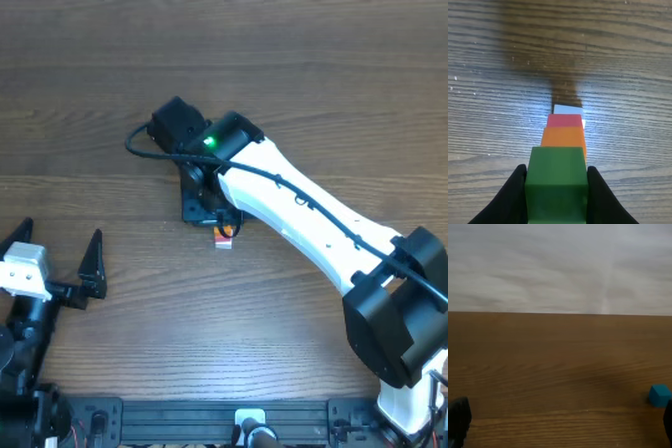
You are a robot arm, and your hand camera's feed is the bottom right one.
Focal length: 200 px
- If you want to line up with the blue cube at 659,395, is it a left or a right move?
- right
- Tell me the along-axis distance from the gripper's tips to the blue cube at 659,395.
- 19.1 cm
